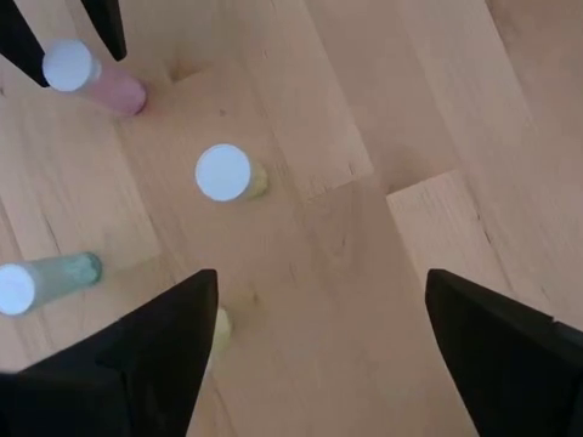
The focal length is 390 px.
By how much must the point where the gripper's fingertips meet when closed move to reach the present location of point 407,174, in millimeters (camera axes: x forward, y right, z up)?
(122, 59, 44)

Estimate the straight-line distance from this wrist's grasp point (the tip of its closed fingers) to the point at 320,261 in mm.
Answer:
130

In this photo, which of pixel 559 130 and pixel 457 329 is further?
pixel 559 130

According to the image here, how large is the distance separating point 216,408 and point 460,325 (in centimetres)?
20.6

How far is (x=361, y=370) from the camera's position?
0.238m

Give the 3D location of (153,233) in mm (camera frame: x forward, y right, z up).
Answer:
(250, -88, -10)

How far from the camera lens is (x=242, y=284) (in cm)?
24.5

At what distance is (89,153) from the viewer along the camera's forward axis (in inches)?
9.95

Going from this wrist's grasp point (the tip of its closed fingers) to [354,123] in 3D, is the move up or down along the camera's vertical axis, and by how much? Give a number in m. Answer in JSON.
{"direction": "up", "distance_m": 0.075}

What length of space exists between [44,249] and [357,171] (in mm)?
211

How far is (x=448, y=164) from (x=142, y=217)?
0.624ft

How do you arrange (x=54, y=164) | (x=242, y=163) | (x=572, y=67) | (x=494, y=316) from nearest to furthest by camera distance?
(x=494, y=316)
(x=242, y=163)
(x=572, y=67)
(x=54, y=164)

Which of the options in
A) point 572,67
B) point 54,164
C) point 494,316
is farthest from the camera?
point 54,164

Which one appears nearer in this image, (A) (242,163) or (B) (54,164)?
(A) (242,163)

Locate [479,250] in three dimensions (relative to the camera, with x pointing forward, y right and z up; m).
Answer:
(0.228, 0.109, -0.019)

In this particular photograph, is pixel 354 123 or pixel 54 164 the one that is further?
pixel 54 164

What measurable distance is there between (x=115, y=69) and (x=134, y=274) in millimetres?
125

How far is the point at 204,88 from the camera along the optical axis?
243 millimetres

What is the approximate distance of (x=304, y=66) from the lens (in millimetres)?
235

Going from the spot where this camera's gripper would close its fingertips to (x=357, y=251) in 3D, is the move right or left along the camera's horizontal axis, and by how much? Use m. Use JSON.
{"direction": "right", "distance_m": 0.030}

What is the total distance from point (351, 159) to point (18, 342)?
25.3 centimetres

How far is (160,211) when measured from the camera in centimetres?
24.9

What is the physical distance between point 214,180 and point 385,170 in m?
0.105

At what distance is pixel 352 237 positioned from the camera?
236 mm

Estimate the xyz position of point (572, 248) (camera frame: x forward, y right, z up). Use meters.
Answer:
(0.222, 0.159, -0.017)

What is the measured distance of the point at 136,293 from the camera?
0.252 meters

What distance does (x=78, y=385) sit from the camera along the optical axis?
46 millimetres
